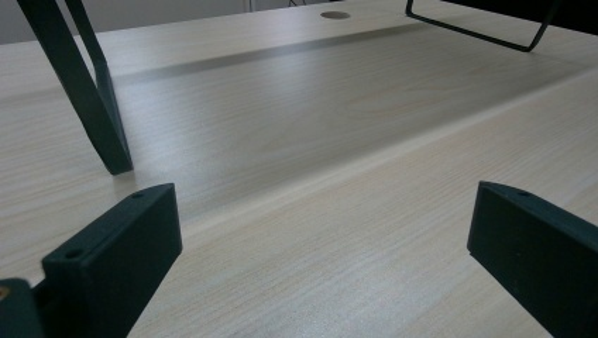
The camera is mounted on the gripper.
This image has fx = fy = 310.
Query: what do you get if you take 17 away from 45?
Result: 45 minus 17 is 28.
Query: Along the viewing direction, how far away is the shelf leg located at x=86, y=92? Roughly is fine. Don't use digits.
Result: Nineteen centimetres.
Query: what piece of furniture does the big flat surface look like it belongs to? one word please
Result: desk
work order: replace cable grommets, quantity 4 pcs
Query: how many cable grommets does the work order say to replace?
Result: 4 pcs
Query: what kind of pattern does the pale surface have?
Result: it has a light wood grain with fine streaks running across it.
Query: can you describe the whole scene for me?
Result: a pale, mostly empty tabletop fills the view, with dark gripper jaws at the lower left and right edges. dark metal supports stand farther back, casting soft shadows, and there's a round hole near the far edge.
